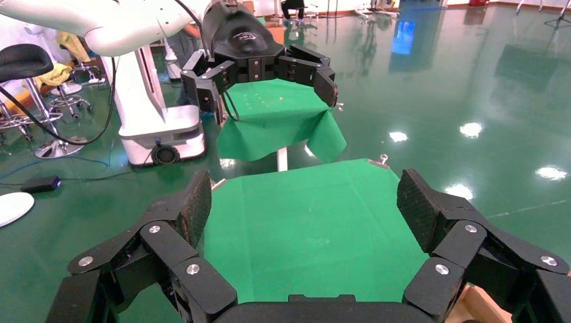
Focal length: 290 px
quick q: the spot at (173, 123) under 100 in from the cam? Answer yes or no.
Yes
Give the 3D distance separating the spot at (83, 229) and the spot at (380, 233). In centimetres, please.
About 137.9 cm
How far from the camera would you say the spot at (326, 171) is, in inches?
About 33.9 in
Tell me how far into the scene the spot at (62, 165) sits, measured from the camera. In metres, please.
About 1.801 m
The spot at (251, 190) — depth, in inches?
About 31.2 in
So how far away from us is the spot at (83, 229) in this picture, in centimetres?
About 137.1 cm
